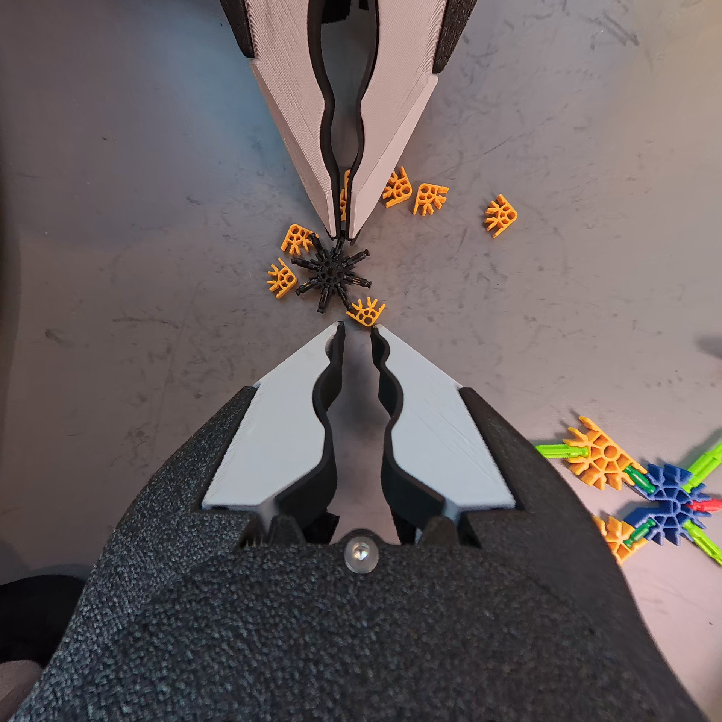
Q: Farther one, the small orange connector at pixel (366, 310) or pixel (349, 178)? Tell me briefly.
A: The small orange connector at pixel (366, 310) lies farther out.
Q: Which is the closer of the two, pixel (149, 565) or the star at pixel (332, 271)? Tell me briefly.
A: Pixel (149, 565) is nearer the lens.
Q: I need to know which is nearer the camera, pixel (247, 493) or pixel (709, 138). Tell me briefly.
A: I'd say pixel (247, 493).
Q: Estimate the distance from the camera to pixel (100, 197). [m] Tell me briefly.
A: Roughly 0.159 meters.
Q: Pixel (374, 414) — depth in m? Tell me briefly.
A: Approximately 0.156 meters.
Q: What's the z-distance of pixel (214, 3) from the camera in m? Tell me briefly.
A: It's 0.154 meters away.
Q: The small orange connector at pixel (366, 310) from the star at pixel (332, 271), distance in m? Tell me briefly.
A: Around 0.026 meters.
